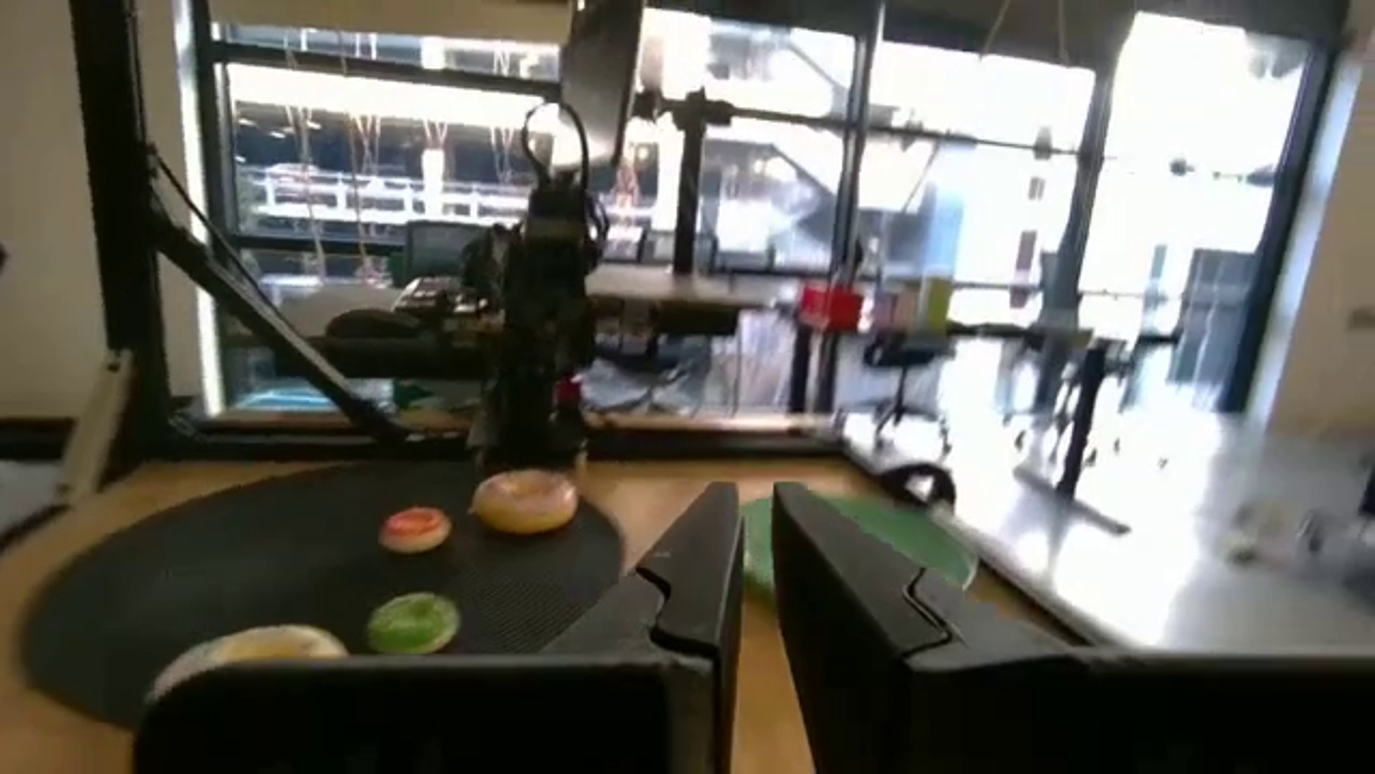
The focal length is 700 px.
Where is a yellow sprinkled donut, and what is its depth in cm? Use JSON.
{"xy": [523, 497], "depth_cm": 57.6}
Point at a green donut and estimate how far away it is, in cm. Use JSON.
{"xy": [413, 624], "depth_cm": 40.7}
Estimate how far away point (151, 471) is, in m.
0.641
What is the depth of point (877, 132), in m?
3.556
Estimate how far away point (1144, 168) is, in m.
3.921
